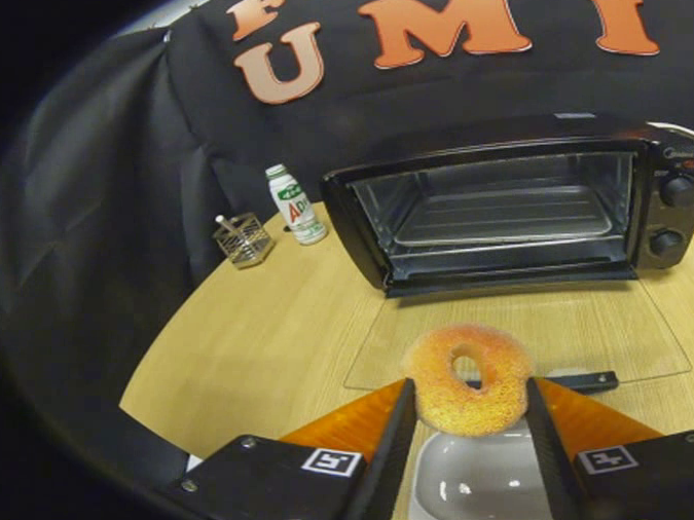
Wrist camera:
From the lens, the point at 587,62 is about 514 mm away.
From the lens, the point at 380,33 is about 692 mm away.
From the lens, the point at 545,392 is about 106 mm away.
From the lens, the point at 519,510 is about 145 mm away.
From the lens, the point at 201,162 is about 1134 mm away.
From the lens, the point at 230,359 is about 442 mm away.
